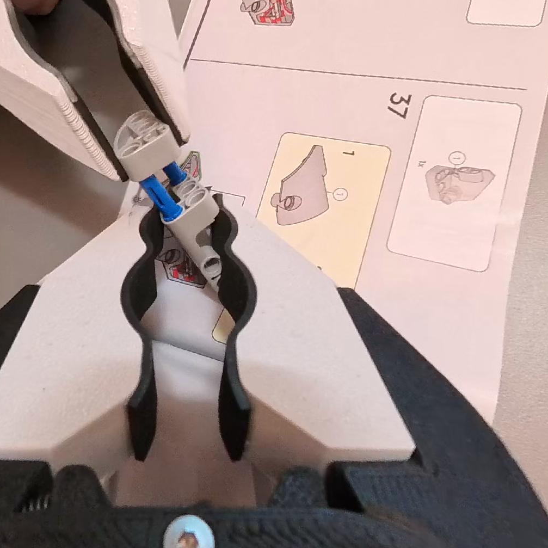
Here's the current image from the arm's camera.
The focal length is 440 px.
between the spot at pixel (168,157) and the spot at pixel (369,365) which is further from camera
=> the spot at pixel (168,157)
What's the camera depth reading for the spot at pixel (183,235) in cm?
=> 12.0 centimeters
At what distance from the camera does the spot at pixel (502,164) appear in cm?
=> 14.5 centimeters
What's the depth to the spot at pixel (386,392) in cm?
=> 7.8 centimeters
